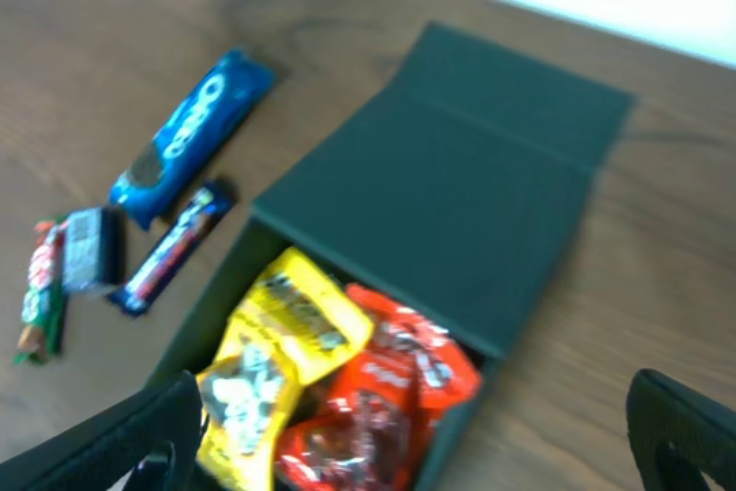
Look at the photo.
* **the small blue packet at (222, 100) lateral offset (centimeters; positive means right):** -16.9
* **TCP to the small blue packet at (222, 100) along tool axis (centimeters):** 34.3
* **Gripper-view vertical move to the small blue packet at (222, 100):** up
